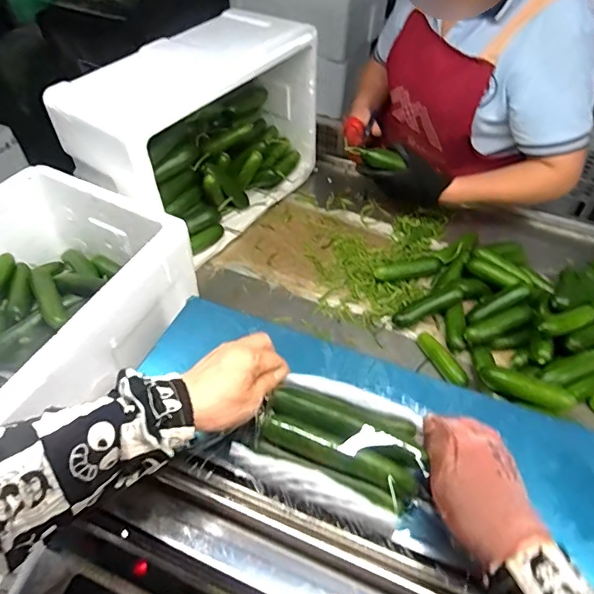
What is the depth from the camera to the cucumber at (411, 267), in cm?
82.7
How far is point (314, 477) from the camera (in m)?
0.411
